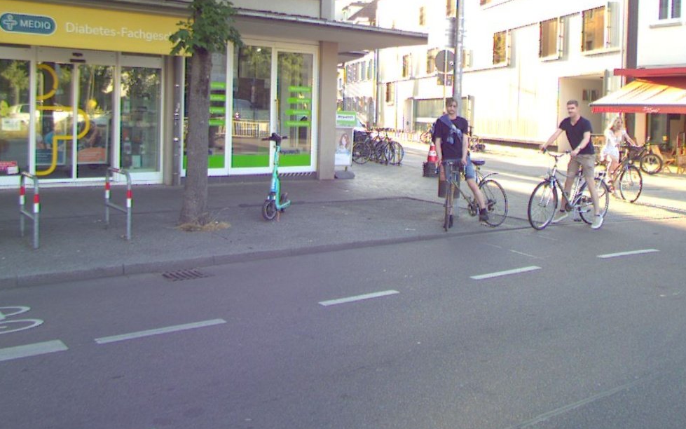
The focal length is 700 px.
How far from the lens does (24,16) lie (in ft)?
33.8

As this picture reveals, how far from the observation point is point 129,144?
1463 cm

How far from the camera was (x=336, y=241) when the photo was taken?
8.70 m

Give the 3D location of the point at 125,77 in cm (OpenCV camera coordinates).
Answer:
(-420, -254, 1322)

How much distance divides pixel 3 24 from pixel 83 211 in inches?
118

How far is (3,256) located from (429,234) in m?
5.18

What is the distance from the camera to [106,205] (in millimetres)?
10823

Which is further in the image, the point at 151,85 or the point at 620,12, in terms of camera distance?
the point at 620,12

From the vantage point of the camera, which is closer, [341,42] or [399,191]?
[399,191]

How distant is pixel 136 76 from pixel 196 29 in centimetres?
631

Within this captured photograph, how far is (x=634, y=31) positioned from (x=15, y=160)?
23812mm

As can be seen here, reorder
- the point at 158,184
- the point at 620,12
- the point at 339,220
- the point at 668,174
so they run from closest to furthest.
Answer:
the point at 339,220
the point at 158,184
the point at 668,174
the point at 620,12

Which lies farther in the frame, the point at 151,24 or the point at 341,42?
the point at 341,42

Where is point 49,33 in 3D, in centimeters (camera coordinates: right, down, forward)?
(-454, -269, 1052)

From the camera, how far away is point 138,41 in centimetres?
1134

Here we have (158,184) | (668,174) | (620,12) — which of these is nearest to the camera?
(158,184)

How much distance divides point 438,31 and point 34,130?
7.27 m

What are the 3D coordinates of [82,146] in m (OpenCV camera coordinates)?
(-4.96, -1.25, 13.15)

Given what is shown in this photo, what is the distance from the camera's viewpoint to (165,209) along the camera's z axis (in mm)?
10726

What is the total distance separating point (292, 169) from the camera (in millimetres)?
15292

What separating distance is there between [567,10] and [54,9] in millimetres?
27394

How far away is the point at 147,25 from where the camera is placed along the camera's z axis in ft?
37.3

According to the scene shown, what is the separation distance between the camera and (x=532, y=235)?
946cm
